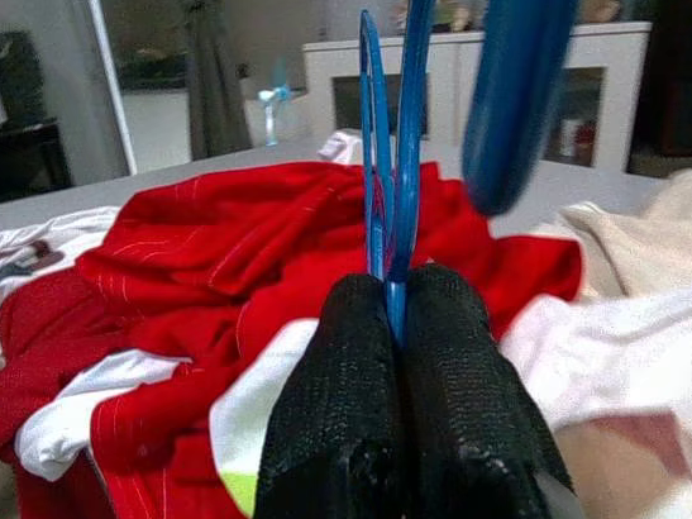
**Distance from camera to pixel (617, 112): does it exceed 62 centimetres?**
yes

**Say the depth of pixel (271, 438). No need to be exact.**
It's about 6 centimetres away.

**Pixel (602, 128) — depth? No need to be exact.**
That's 113 centimetres.

